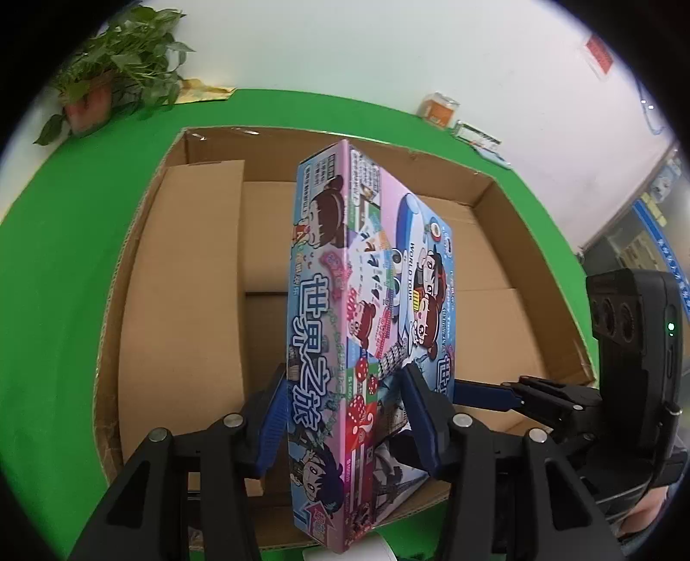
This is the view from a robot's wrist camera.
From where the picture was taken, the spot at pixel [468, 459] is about 5.5cm away.
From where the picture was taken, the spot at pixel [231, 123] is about 36.1cm away.
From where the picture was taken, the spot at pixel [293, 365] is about 9.8cm away.
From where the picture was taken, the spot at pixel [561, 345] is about 23.9cm away.
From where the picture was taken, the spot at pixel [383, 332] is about 10.6cm away.
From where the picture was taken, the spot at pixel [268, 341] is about 19.1cm away.
